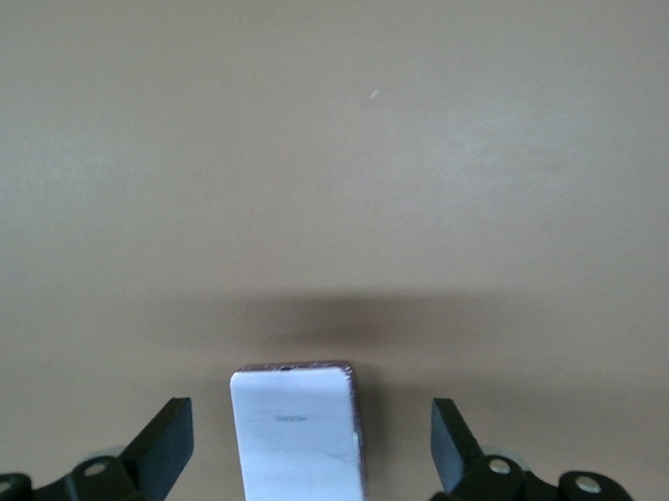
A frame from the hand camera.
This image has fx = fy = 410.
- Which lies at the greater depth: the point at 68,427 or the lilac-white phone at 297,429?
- The more distant is the point at 68,427.
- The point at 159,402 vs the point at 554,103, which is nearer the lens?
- Should be the point at 554,103.
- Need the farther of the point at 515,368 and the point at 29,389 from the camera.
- My answer is the point at 29,389.
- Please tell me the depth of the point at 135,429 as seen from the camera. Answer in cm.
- 26.9 centimetres or so.
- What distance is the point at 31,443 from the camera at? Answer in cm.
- I'd say 28.2 centimetres.
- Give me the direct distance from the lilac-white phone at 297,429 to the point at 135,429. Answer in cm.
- ~11.8 centimetres
